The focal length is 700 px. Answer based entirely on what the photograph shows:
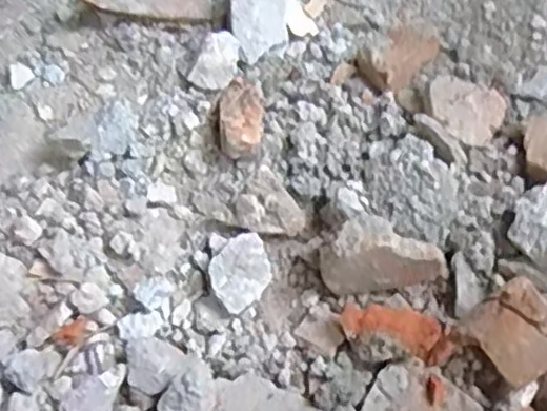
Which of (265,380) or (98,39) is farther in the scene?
(98,39)

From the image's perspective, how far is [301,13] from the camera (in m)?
0.885

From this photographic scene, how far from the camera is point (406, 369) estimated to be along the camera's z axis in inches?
27.68

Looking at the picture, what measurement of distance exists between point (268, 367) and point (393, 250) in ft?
0.588

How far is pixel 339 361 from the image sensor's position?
27.84 inches

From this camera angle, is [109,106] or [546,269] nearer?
[546,269]

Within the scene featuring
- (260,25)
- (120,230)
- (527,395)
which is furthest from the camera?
(260,25)

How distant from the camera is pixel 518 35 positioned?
0.867 m

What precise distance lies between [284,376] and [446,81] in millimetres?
373

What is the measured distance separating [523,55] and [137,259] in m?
0.519

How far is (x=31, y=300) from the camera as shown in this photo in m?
0.745

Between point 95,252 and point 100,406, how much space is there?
0.545 feet

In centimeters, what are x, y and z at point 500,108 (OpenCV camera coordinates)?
(25.9, -11.1, 80.8)

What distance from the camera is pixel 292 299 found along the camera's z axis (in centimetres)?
76.1

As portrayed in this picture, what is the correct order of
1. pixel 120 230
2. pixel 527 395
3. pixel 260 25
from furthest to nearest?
pixel 260 25, pixel 120 230, pixel 527 395

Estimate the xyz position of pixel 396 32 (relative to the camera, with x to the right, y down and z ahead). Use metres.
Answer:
(0.151, -0.213, 0.868)

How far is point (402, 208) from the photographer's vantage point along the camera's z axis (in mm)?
735

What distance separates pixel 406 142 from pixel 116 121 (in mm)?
332

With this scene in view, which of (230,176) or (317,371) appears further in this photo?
(230,176)

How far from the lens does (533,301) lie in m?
0.692

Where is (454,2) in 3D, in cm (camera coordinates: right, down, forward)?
(23.3, -26.0, 90.4)

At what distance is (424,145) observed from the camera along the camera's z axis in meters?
0.777

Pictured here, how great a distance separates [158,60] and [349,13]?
0.818 feet
